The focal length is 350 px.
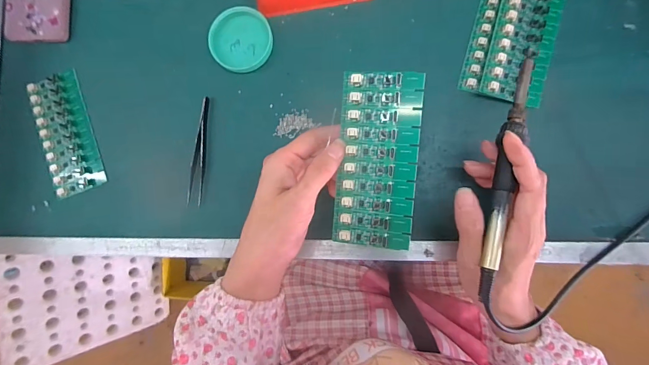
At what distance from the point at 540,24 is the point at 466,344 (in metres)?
0.371

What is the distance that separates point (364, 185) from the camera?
0.278 metres

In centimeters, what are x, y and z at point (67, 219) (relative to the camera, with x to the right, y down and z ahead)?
(-28.6, 4.1, 38.3)

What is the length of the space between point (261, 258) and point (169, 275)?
86.5 centimetres

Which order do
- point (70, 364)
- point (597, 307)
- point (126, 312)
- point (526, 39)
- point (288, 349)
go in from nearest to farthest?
point (526, 39), point (288, 349), point (126, 312), point (597, 307), point (70, 364)

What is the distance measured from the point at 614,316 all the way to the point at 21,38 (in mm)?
1598

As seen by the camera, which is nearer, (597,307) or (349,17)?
(349,17)

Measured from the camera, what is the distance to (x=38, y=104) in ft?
1.283

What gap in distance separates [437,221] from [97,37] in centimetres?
42.6

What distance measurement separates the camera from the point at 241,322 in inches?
10.92

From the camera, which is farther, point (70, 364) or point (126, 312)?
point (70, 364)

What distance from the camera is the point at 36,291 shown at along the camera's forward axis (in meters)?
0.780

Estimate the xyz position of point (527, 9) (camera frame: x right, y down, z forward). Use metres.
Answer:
(0.196, -0.167, 0.333)

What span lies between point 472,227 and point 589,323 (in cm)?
127.3

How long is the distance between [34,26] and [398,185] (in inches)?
17.40

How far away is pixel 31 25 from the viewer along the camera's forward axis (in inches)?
15.36

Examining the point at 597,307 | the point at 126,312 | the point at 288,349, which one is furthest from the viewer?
the point at 597,307

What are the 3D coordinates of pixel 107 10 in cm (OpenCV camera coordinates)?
(-24.7, -19.6, 39.2)

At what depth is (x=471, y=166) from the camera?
0.304m

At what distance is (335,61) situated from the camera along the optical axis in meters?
0.362

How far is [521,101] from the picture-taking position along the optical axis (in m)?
0.276

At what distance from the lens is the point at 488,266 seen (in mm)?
264
